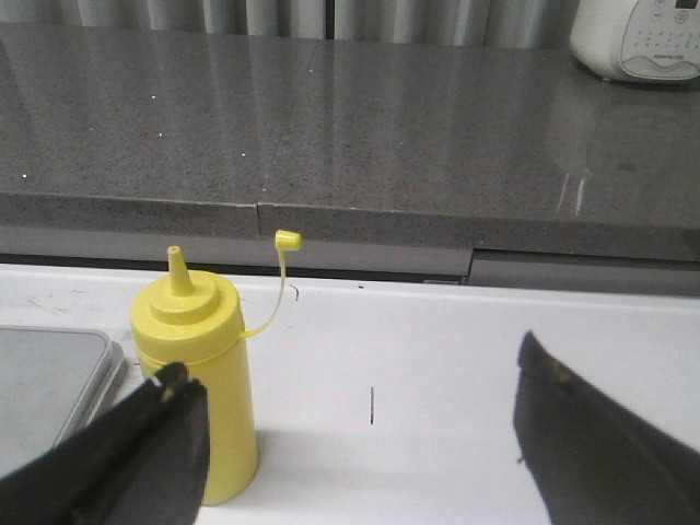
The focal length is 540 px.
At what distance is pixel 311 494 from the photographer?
1.265 feet

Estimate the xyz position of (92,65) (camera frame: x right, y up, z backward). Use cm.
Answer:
(-40.1, 29.1, -85.7)

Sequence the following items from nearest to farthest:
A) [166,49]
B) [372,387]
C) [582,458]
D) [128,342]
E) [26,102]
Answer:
1. [582,458]
2. [372,387]
3. [128,342]
4. [26,102]
5. [166,49]

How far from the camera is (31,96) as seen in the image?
2.419 ft

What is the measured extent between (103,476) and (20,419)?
0.39m

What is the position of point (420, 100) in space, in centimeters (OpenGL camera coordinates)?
(10.8, 21.9, -78.8)

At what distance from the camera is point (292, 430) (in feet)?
1.41

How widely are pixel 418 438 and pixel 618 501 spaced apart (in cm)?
37.1

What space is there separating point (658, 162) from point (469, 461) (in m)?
0.45

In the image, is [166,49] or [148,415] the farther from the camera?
[166,49]

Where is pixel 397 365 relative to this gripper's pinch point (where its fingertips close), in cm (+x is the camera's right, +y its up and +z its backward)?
(4.3, -7.3, -37.1)

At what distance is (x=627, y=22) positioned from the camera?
0.80 m

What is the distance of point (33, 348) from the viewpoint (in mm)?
444

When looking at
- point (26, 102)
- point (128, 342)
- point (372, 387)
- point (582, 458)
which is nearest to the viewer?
point (582, 458)

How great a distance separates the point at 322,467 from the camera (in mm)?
403

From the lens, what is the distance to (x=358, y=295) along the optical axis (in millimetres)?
565

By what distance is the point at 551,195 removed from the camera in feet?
1.86

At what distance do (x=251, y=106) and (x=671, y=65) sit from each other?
635mm

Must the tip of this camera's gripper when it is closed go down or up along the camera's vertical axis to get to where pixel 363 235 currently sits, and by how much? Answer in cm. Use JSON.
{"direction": "up", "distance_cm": 4.6}

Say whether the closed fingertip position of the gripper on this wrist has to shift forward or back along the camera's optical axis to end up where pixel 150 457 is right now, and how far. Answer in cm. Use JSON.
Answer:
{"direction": "back", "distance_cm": 2.7}

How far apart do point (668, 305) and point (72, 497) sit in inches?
24.49

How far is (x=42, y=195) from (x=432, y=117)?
0.48 meters

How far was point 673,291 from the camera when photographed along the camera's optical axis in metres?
0.58

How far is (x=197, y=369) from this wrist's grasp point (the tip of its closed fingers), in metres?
0.20

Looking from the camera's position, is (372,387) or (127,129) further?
(127,129)

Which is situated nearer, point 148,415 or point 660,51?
point 148,415

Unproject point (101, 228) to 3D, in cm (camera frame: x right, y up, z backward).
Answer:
(-25.1, 2.2, -55.4)
